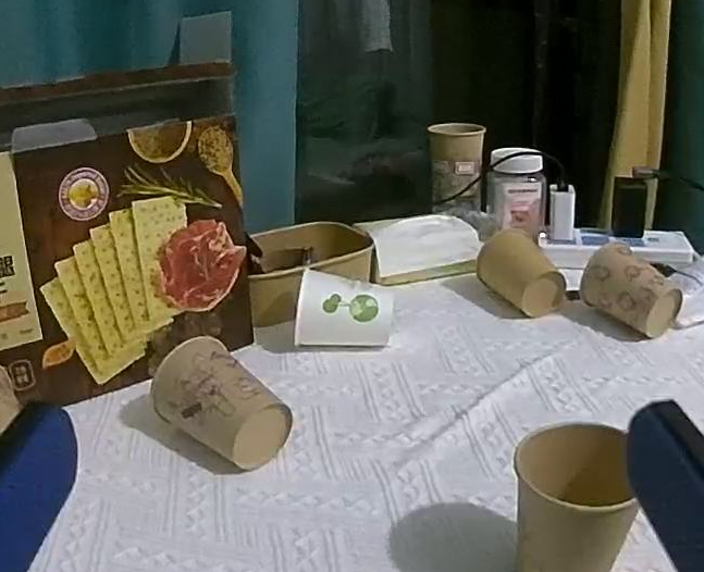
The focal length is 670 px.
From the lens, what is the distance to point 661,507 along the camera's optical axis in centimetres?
9.6

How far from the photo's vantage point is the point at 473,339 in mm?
660

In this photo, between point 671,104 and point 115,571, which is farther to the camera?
point 671,104

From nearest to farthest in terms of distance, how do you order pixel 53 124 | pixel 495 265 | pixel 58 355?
pixel 53 124 < pixel 58 355 < pixel 495 265

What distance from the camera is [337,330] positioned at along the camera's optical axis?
620 mm

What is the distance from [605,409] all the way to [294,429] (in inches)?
10.15

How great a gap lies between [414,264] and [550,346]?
7.81 inches

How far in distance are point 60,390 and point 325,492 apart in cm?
25.7

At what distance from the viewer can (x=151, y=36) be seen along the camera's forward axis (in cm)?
65.0

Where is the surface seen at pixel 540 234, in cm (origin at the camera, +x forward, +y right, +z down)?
(85.8, 24.8, -6.5)

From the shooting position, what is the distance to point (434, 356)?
631 millimetres

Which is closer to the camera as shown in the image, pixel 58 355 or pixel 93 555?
pixel 93 555

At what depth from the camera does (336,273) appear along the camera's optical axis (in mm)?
705

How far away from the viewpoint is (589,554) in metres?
0.322

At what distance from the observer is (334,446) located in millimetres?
505

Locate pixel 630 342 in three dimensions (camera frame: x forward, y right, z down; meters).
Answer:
(0.640, 0.282, 0.062)

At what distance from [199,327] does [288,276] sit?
0.112m

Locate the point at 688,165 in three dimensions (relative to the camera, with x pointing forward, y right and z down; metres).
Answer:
(1.229, 0.687, -0.230)

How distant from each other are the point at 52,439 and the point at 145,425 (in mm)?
451

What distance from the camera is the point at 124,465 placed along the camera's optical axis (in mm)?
476

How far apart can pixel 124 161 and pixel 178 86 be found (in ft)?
0.268

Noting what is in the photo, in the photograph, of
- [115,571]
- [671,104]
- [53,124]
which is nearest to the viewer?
[115,571]
